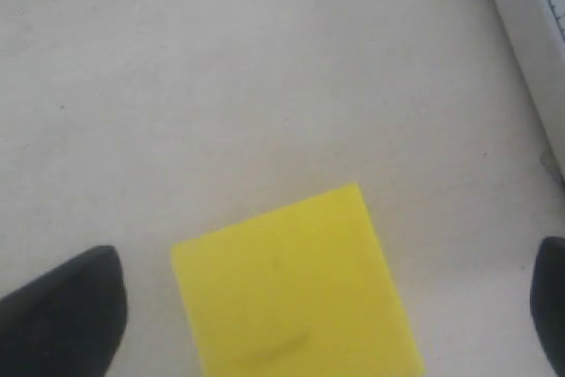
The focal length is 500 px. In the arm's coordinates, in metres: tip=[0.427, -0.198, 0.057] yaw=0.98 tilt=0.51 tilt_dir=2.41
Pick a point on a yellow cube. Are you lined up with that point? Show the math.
Yellow cube: at (297, 318)
Spot straight below the gripper: (312, 274)
Gap right in the picture ≈ -0.005 m
Gap up in the picture ≈ -0.013 m
Picture right, in the arm's axes = (cos(yaw), sin(yaw)) = (cos(0.98), sin(0.98)) = (0.557, 0.830)
Picture up, in the arm's axes = (-sin(yaw), cos(yaw)) = (-0.830, 0.557)
Move = gap right × picture right + gap up × picture up = -0.005 × (0.557, 0.830) + (-0.013) × (-0.830, 0.557) = (0.008, -0.011) m
Goal = tip + move = (0.427, -0.198) + (0.008, -0.011) = (0.435, -0.209) m
Distance to move = √(0.008² + (-0.011)²) = 0.014 m
Lined up (within 0.02 m)? 0.014 < 0.02, so yes
